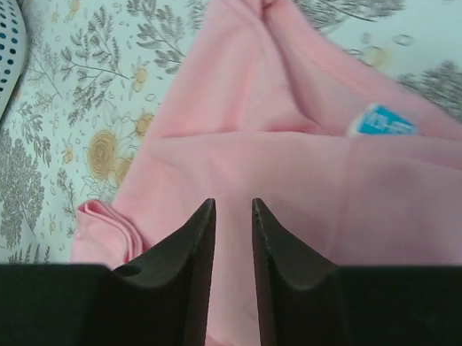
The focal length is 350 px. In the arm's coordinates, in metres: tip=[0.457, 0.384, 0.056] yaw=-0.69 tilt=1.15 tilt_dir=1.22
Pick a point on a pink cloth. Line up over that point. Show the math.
Pink cloth: at (264, 100)
Going straight down, the gripper lands at: (273, 208)
Error right in the image ≈ 0.001 m
Error up in the image ≈ 0.054 m
Image right, in the arm's axes = (cos(yaw), sin(yaw)) = (cos(-0.69), sin(-0.69)) = (0.771, -0.637)
Image up, in the arm's axes = (-sin(yaw), cos(yaw)) = (0.637, 0.771)
Move = error right * image right + error up * image up = 0.001 * (0.771, -0.637) + 0.054 * (0.637, 0.771) = (0.035, 0.041) m
Goal = tip + move = (0.457, 0.384) + (0.035, 0.041) = (0.492, 0.425) m
Distance to move = sqrt(0.035^2 + 0.041^2) = 0.054 m
Lined up before moving (within 0.02 m)? 0.054 >= 0.02, so no
